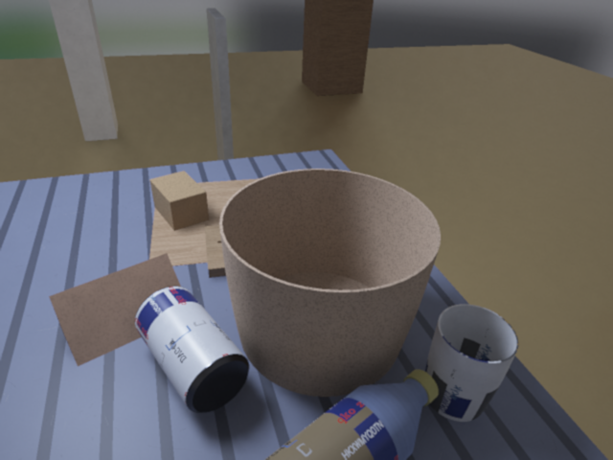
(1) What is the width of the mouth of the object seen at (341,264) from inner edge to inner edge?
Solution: 20.5 centimeters.
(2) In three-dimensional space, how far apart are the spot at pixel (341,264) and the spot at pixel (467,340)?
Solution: 18.7 centimeters.
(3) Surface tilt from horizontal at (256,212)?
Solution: 87°.
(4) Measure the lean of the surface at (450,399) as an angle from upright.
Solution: 4°.
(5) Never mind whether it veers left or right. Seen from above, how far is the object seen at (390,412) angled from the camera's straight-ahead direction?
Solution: 48°.
